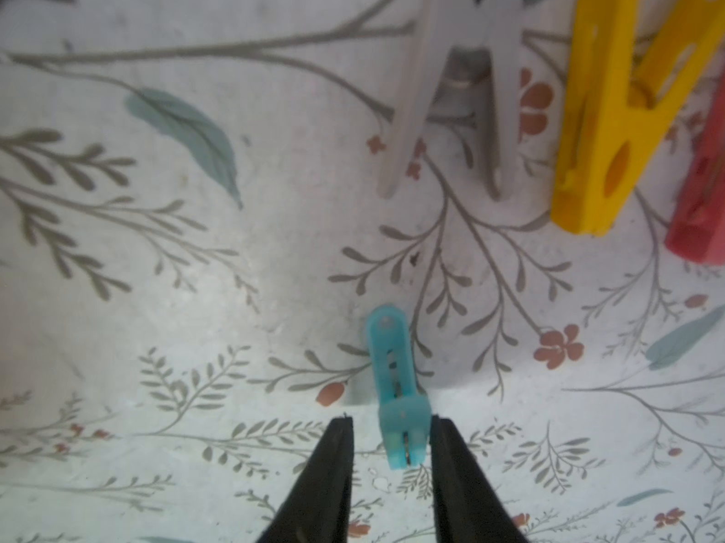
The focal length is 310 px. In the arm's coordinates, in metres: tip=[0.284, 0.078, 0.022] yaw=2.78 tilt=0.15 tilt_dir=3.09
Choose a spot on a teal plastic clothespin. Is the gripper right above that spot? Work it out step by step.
Teal plastic clothespin: at (394, 370)
Spot straight below the gripper: (392, 438)
Error right in the image ≈ 0.002 m
Error up in the image ≈ 0.018 m
Image right, in the arm's axes = (cos(yaw), sin(yaw)) = (cos(2.78), sin(2.78)) = (-0.935, 0.354)
Image up, in the arm's axes = (-sin(yaw), cos(yaw)) = (-0.354, -0.935)
Move = error right · image right + error up · image up = 0.002 · (-0.935, 0.354) + 0.018 · (-0.354, -0.935) = (-0.008, -0.016) m
New position = tip + move = (0.284, 0.078) + (-0.008, -0.016) = (0.276, 0.062) m
Length of the move = √((-0.008)² + (-0.016)²) = 0.018 m
Lined up (within 0.02 m)? 0.018 < 0.02, so yes
